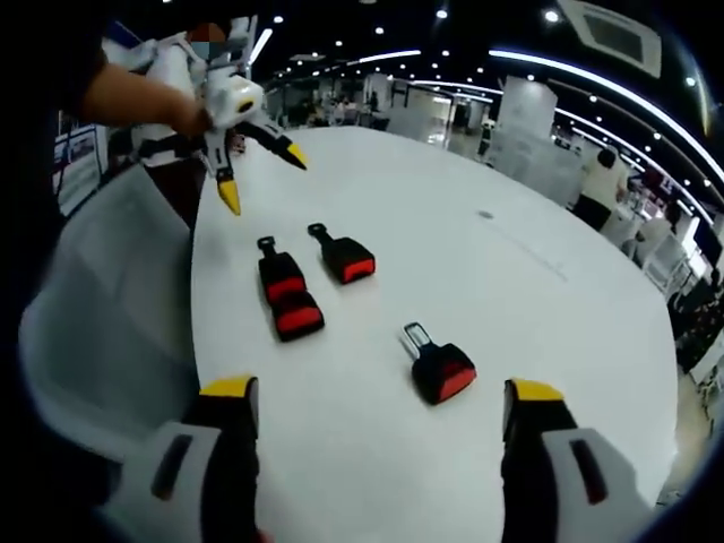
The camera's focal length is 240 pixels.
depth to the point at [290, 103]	441 cm.
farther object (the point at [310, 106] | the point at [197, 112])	The point at [310, 106].
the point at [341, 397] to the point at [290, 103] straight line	630 cm.
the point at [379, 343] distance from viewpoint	24 cm.
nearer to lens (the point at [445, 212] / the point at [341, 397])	The point at [341, 397].
